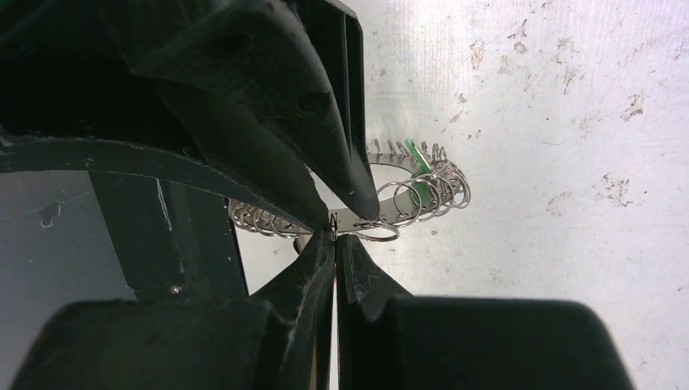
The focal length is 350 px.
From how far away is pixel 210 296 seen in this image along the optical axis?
384mm

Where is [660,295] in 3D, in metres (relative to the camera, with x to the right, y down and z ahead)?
(0.307, 0.097, 0.335)

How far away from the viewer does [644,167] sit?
29.4cm

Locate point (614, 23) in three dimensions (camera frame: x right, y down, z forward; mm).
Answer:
(203, -127, 259)

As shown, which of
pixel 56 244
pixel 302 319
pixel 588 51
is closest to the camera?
pixel 302 319

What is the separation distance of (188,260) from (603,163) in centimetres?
40.1

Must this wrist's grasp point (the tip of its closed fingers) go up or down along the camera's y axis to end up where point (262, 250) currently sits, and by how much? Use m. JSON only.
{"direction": "down", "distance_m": 0.039}

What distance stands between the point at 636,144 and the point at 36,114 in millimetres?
376

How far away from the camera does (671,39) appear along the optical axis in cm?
26.0

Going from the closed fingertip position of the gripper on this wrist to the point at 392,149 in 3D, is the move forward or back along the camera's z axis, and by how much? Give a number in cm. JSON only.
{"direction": "forward", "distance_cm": 15.9}

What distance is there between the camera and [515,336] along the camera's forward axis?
3.2 cm

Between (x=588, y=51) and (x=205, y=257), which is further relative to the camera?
(x=205, y=257)

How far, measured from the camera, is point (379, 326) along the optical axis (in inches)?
1.67

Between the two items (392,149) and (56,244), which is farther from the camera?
(56,244)

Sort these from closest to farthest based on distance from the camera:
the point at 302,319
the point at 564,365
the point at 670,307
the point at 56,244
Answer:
the point at 564,365, the point at 302,319, the point at 670,307, the point at 56,244

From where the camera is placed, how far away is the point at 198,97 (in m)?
0.10

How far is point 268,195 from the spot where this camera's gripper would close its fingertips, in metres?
0.04

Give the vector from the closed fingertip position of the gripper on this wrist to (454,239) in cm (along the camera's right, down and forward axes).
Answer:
(11.0, 2.4, 18.5)

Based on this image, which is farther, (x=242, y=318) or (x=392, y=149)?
(x=392, y=149)

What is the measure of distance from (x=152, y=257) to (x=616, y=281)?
46.7 cm

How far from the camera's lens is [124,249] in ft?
1.22

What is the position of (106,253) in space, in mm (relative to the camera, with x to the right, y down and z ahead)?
(-254, 64, 377)

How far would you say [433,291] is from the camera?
35.7cm

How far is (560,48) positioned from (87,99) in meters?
0.31

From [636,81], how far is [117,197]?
1.543 ft

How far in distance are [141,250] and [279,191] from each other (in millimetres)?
317

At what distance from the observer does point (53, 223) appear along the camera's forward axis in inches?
14.54
